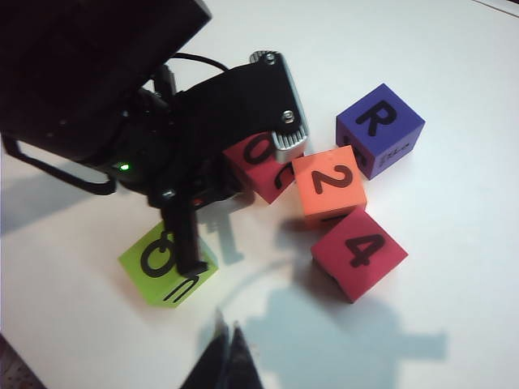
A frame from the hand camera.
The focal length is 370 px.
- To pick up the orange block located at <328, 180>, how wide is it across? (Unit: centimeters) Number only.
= 4.9
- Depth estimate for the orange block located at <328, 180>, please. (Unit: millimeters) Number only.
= 295
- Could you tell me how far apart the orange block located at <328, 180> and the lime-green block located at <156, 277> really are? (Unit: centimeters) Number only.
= 15.7
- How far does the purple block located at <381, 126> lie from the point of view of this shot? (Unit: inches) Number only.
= 11.9
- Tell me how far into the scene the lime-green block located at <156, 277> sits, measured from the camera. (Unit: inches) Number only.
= 11.5
